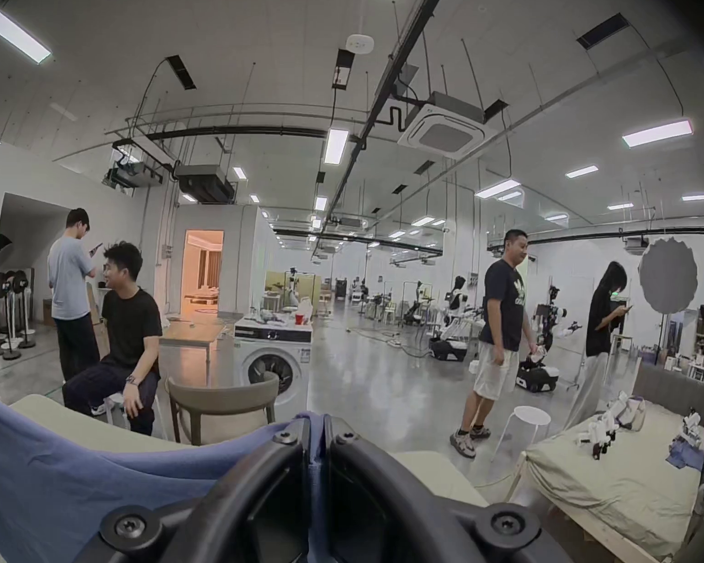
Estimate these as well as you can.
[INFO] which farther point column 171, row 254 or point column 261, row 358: Point column 171, row 254.
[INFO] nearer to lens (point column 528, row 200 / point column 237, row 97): Point column 237, row 97.
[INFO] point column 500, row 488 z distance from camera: 1.21m.
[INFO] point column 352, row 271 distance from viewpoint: 8.00m.
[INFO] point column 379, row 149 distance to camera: 6.84m.
